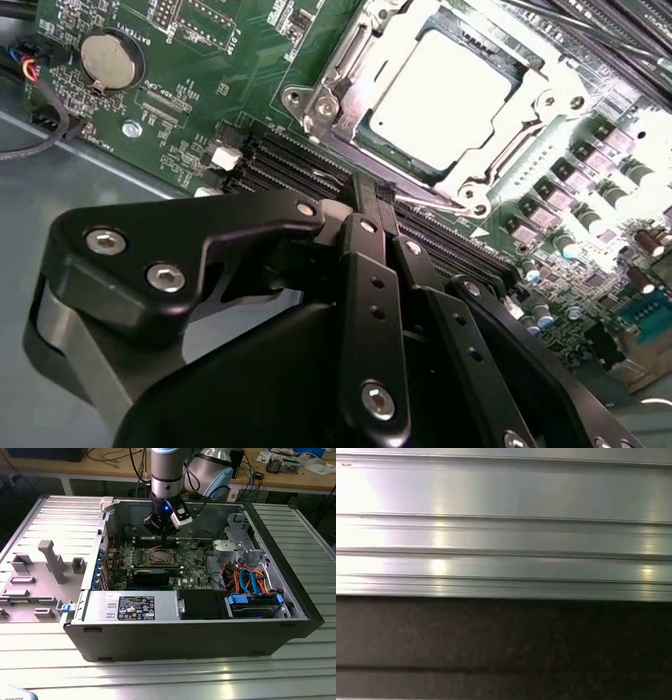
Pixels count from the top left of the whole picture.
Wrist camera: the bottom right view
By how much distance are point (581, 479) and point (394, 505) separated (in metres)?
0.127

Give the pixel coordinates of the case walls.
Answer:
(534, 642)

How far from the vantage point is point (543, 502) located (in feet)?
0.722

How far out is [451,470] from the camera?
0.223 m

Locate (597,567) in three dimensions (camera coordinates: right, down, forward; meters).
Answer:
(0.066, -0.005, 0.222)

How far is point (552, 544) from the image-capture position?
22.3 cm

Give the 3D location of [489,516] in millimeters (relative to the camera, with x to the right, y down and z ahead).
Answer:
(-9, -39, 224)

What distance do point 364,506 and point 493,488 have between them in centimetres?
8.8

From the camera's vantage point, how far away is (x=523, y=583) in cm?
22.8

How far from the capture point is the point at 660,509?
0.702ft

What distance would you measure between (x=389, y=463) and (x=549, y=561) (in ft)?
0.411

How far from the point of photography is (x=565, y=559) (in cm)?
22.4

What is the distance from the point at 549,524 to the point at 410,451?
103mm

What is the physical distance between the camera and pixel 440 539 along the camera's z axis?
229mm

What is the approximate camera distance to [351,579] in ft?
0.769
